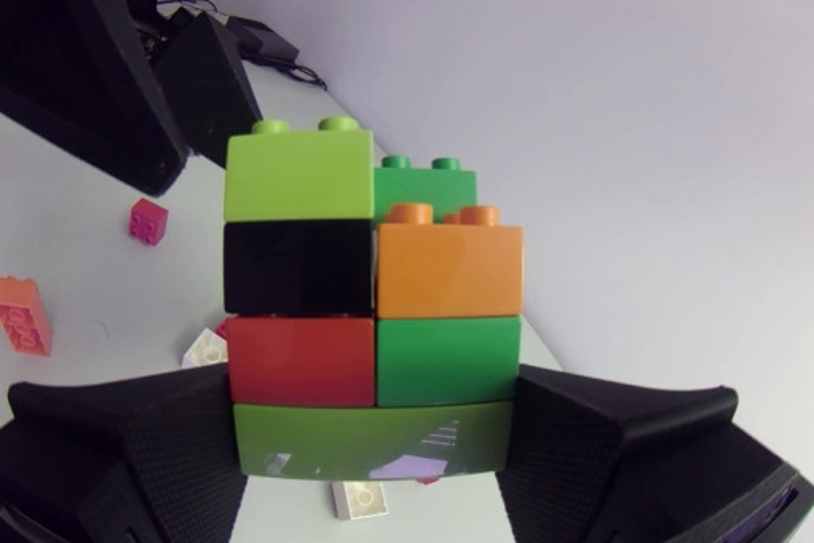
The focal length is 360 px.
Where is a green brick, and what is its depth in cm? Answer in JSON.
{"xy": [447, 358], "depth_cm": 8.0}
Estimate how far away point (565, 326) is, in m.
0.544
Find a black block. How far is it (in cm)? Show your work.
Location: (294, 262)
Endpoints: (297, 221), (297, 313)
Size in pixels = 313 − 221 = 92 px
Actual size ≈ 2.0 cm
Depth = focal length × actual size / size in pixels = 360 × 2.0 / 92 = 7.8 cm
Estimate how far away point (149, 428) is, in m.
0.046
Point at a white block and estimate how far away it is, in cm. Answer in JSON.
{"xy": [358, 495], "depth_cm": 22.2}
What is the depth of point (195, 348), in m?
0.231
